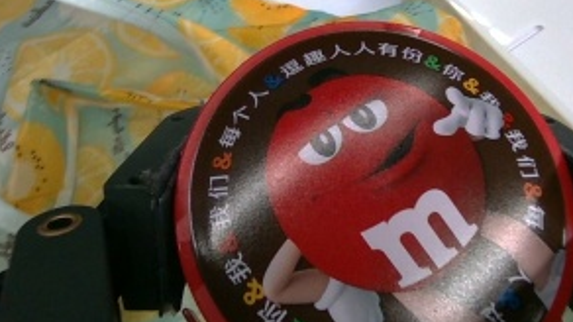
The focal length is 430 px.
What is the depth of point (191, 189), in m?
0.070
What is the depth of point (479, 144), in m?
0.075
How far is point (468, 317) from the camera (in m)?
0.065
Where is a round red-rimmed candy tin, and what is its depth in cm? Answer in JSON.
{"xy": [377, 214], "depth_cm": 7.0}
